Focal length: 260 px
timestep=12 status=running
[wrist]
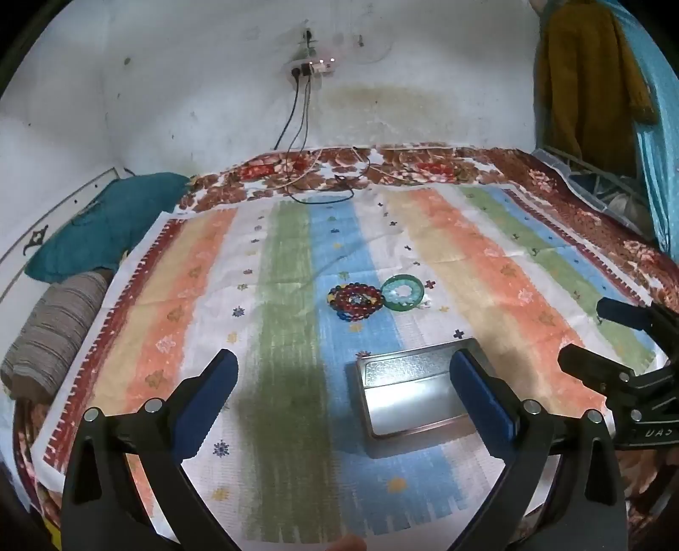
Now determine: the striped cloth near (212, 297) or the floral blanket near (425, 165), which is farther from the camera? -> floral blanket
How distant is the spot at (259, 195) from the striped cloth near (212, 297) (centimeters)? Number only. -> 49.3
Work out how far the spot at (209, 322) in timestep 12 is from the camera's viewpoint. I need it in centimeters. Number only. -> 39.1
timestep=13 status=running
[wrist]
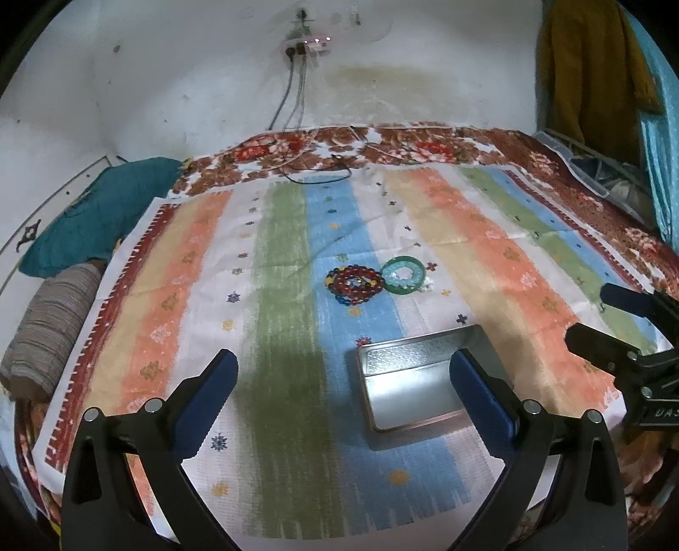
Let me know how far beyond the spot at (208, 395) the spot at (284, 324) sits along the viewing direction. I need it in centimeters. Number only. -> 27.5
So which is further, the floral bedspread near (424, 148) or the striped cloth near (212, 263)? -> floral bedspread
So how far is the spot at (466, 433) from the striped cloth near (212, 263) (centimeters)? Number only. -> 50.2
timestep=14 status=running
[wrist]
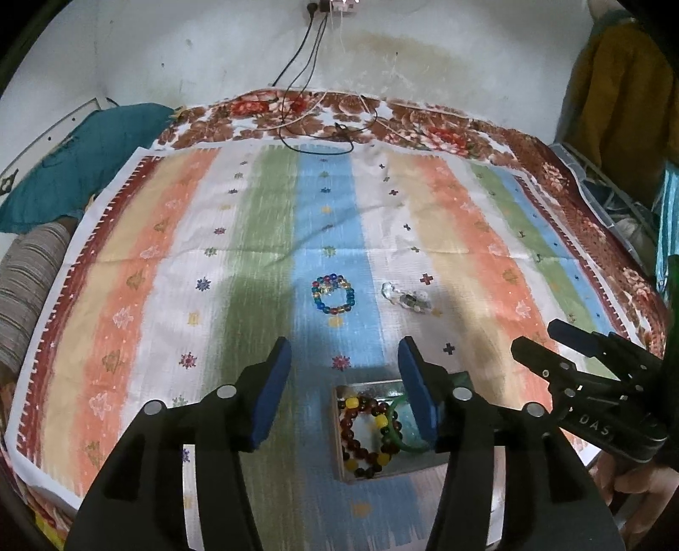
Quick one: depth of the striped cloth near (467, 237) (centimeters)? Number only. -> 47.0
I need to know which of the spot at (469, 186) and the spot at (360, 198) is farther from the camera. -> spot at (469, 186)
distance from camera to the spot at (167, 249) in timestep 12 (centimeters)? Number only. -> 59.5
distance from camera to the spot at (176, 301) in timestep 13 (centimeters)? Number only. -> 39.1
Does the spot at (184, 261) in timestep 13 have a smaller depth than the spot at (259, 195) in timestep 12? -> yes
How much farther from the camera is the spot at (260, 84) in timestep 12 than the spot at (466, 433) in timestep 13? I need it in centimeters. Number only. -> 55.3
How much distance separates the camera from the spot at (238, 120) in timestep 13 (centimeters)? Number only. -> 84.0
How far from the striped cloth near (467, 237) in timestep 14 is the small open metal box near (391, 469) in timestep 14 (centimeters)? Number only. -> 42.4
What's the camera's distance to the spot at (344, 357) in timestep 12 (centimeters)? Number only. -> 33.9
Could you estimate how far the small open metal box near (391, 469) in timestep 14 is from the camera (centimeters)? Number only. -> 21.9
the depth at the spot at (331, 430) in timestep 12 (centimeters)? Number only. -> 25.5
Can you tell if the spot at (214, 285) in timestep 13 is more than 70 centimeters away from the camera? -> no
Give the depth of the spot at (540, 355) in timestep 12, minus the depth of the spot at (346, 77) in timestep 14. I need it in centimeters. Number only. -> -43.6
